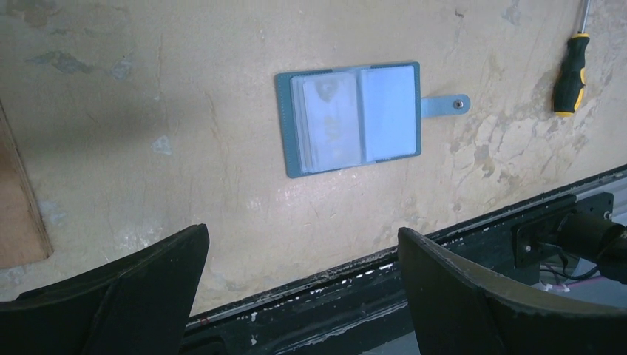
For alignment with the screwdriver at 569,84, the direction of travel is right.
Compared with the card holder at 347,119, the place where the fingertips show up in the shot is lower.
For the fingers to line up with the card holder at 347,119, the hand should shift 1.5 in right.
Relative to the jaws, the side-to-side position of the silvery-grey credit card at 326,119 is 0.7 in right.
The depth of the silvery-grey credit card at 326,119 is 12.6 in.
